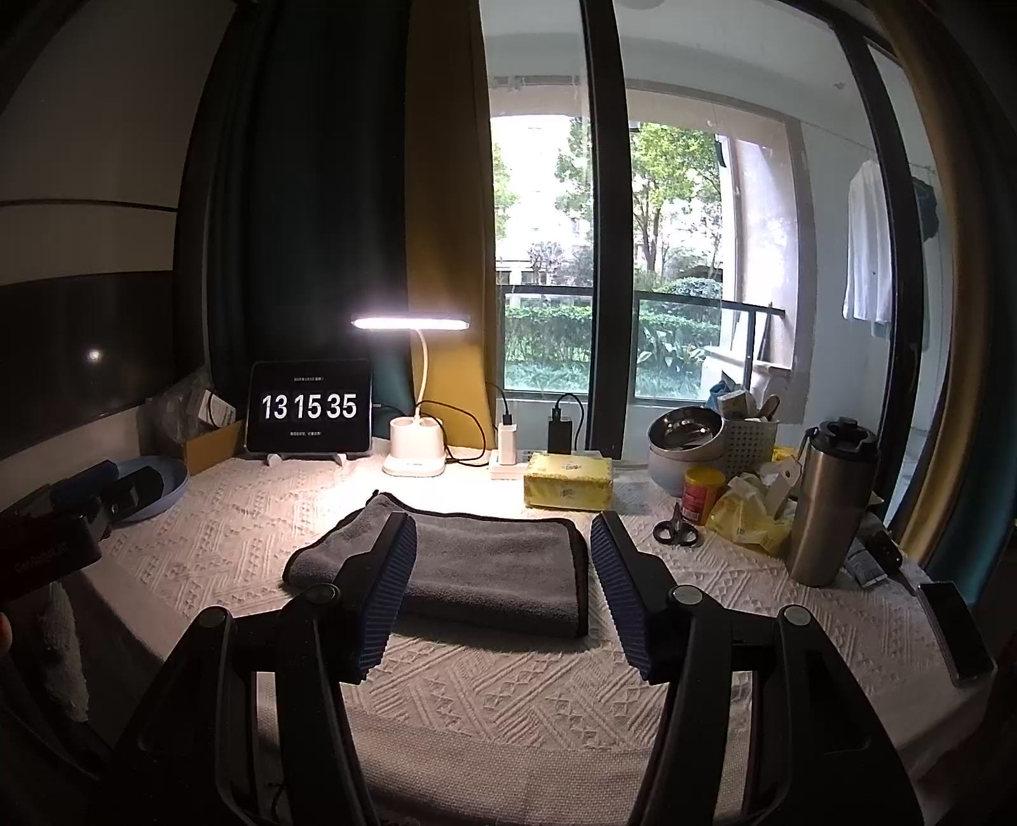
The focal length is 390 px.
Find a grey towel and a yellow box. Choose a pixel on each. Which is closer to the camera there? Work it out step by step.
Grey towel: pixel (490, 569), depth ~ 37.7 cm
Yellow box: pixel (568, 481), depth ~ 51.1 cm
Compare the depths: 37.7 < 51.1
Closer: grey towel
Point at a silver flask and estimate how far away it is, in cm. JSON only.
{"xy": [829, 502], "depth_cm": 27.9}
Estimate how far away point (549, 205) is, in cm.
128.1
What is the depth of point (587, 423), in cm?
78.2
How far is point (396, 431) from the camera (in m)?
0.656
